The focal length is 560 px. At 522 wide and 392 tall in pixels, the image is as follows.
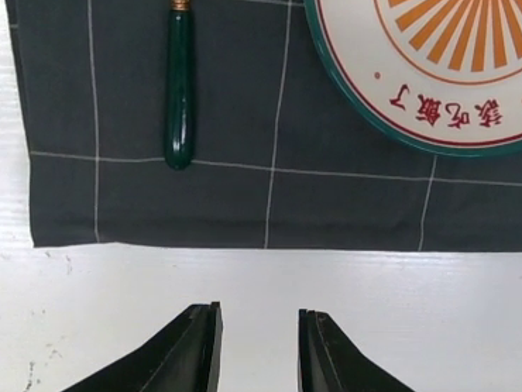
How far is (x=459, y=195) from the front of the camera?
0.34 meters

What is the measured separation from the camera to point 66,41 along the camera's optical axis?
287mm

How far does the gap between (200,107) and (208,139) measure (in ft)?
0.06

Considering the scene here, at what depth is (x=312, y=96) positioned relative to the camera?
310 mm

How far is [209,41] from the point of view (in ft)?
0.97

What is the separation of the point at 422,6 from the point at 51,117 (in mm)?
202

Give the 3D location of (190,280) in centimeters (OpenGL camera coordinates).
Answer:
(-4.4, -5.4, -35.2)

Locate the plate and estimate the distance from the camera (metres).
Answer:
(504, 13), 0.301 metres

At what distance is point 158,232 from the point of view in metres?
0.33

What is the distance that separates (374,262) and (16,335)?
0.24 meters

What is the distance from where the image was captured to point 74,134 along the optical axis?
305mm

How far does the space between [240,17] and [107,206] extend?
12.6cm

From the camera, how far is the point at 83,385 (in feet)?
0.30

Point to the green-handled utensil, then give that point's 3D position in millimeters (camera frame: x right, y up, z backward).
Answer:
(178,84), at (-43, 57, -297)

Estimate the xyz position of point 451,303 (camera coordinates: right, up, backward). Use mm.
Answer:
(134, -76, -380)

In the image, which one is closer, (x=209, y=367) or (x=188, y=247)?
(x=209, y=367)

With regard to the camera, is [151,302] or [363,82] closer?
[363,82]

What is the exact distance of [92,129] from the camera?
30.5 centimetres

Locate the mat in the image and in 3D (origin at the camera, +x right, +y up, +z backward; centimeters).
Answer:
(293, 196), at (1.9, -0.1, -33.0)

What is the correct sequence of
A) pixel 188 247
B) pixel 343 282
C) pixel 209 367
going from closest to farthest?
pixel 209 367, pixel 188 247, pixel 343 282
